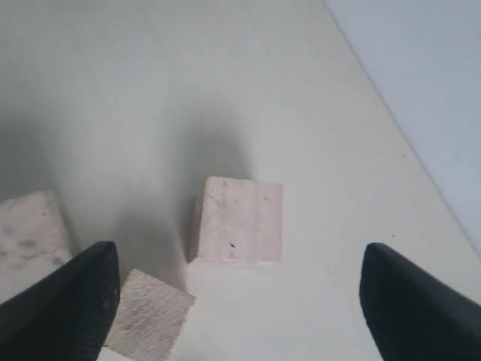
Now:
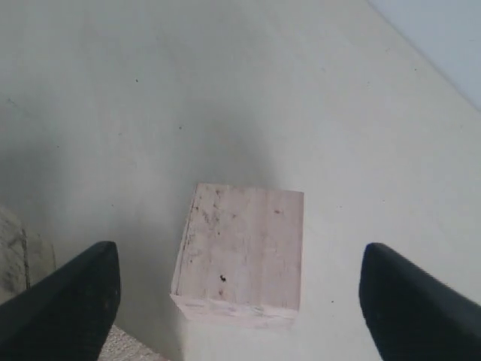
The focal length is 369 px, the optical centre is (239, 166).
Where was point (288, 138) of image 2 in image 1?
[253, 122]
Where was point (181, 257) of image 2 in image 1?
[203, 231]
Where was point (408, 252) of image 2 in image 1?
[331, 213]
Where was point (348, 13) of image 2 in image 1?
[301, 4]
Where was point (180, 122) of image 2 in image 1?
[165, 101]
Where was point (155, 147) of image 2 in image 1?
[146, 125]
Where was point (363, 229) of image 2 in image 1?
[305, 197]
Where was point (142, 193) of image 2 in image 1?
[141, 167]
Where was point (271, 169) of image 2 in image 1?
[242, 149]
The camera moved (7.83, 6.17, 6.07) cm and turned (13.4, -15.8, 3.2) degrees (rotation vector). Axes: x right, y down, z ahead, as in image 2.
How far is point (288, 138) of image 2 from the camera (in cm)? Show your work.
In image 1: (253, 122)
Lens distortion: small
Corrected for the turn = (253, 122) rotated by (-13.4, 15.8, -3.2) degrees = (359, 205)
Parallax in x = 359 - 288 = 71 px
Pixels from centre = 359 - 239 = 120 px
Depth = (focal length * move right - pixels from centre * move ahead) / parallax = (369 * 7.83 - 120 * 6.07) / 71 = (2889.27 - 728.4) / 71 = 2160.87 / 71 = 30.4 cm
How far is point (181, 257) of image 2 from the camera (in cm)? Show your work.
In image 1: (203, 231)
Lens distortion: small
Corrected for the turn = (203, 231) rotated by (-13.4, 15.8, -3.2) degrees = (314, 327)
Parallax in x = 314 - 181 = 133 px
Pixels from centre = 314 - 239 = 75 px
Depth = (focal length * move right - pixels from centre * move ahead) / parallax = (369 * 7.83 - 75 * 6.07) / 133 = (2889.27 - 455.25) / 133 = 2434.02 / 133 = 18.3 cm
